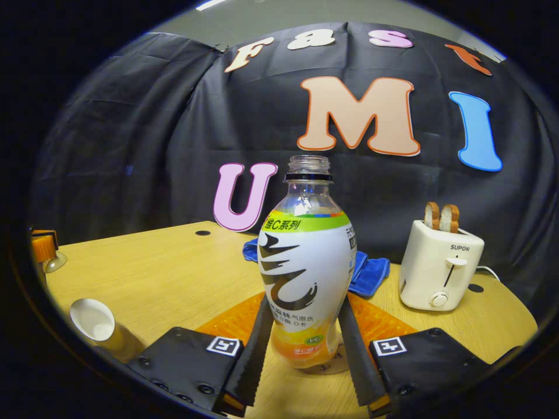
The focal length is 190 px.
The white toaster located at (x=439, y=267) — depth, in cm? Roughly is fine. Number only. Answer: 20
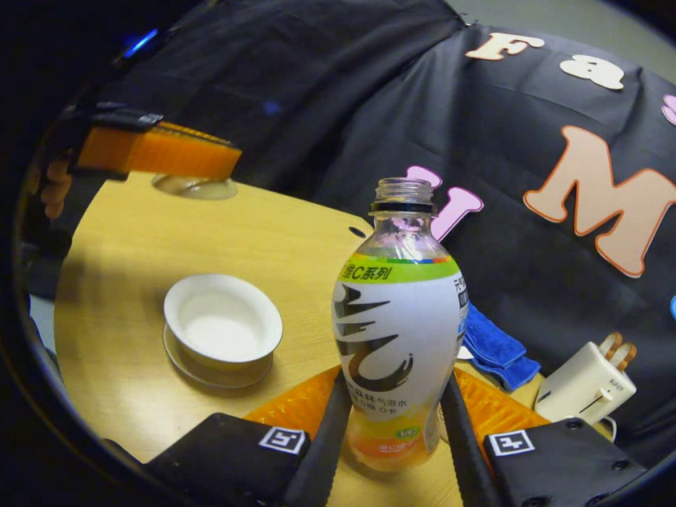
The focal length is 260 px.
The teacup lid located at (x=196, y=185) — depth, in cm? Roughly is fine. Number only. Answer: 15
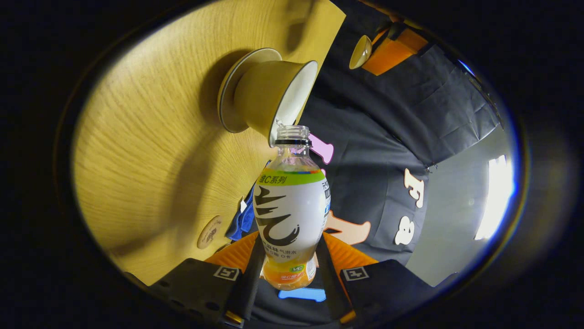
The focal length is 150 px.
The surface at (x=386, y=183) — depth, in cm? Roughly is fine. Number only. Answer: 80
